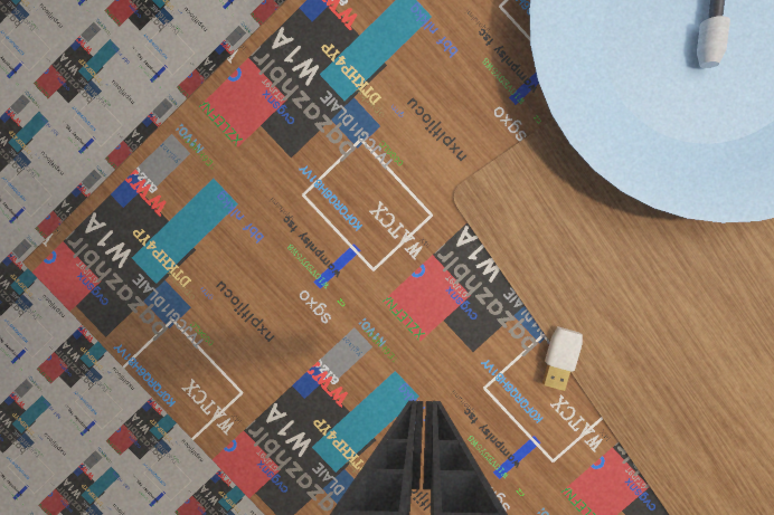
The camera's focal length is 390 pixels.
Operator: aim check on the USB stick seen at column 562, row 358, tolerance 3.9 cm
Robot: no
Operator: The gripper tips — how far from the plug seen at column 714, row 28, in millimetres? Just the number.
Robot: 228
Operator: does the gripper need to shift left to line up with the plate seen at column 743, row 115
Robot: no
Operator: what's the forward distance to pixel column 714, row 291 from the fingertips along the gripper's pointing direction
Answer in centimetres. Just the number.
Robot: 8.2
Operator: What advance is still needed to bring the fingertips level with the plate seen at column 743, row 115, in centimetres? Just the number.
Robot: 7.6
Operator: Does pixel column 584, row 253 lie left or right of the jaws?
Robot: right
